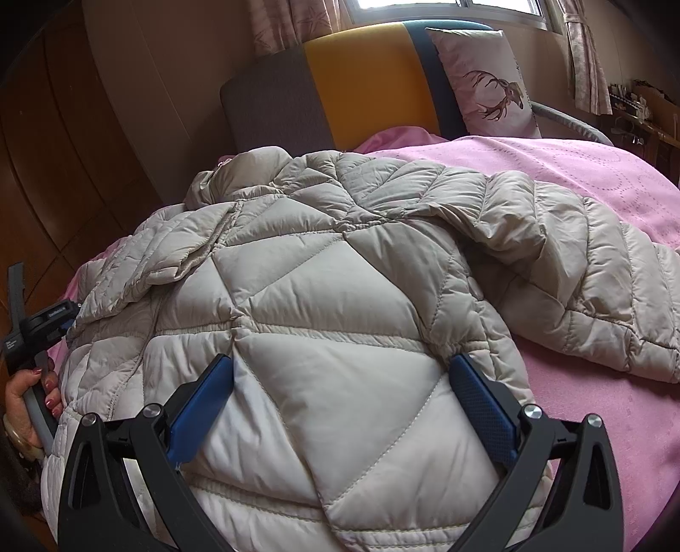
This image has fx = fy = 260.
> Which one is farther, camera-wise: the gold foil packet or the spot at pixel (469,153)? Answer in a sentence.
I can't tell, because I don't see any gold foil packet.
